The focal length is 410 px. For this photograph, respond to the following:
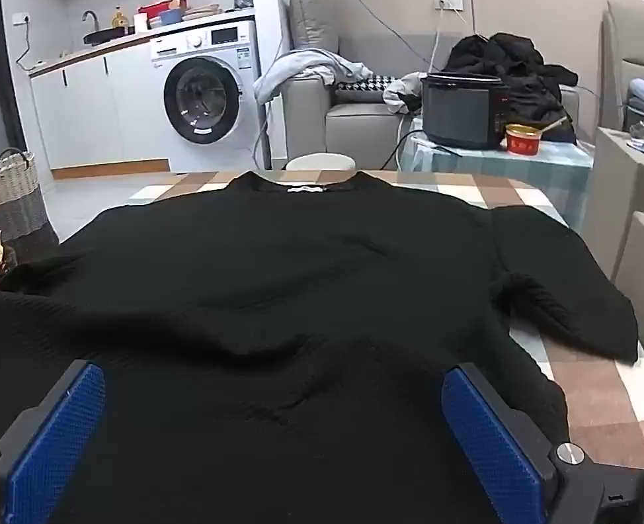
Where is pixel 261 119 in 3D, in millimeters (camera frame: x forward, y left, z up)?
(2444, 371, 910)

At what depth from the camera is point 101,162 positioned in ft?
9.932

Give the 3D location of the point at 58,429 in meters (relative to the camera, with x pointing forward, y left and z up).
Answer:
(0.073, 0.060, -0.040)

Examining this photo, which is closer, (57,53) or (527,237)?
(527,237)

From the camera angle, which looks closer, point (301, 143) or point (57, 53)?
point (301, 143)

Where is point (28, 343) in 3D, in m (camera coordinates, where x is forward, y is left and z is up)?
(0.276, 0.250, -0.073)

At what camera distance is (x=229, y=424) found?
0.781 feet

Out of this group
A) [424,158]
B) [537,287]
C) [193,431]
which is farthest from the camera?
[424,158]

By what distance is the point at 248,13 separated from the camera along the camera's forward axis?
2152mm

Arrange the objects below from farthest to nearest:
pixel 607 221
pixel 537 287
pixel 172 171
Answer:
pixel 172 171 > pixel 607 221 > pixel 537 287

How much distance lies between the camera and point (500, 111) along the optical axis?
49.65 inches

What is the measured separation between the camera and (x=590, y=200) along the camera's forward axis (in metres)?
1.139

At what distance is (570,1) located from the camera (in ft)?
7.757

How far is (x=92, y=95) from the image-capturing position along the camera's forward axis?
2725 mm

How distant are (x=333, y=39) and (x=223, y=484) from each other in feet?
9.330

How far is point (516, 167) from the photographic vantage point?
1.224 meters

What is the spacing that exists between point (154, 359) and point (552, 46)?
363.4 centimetres

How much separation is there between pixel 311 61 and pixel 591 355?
2.107m

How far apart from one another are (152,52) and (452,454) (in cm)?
290.5

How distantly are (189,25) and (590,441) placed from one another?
2791mm

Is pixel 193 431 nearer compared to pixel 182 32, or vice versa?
pixel 193 431

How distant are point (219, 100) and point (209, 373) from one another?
8.111 feet

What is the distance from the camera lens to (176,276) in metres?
0.411
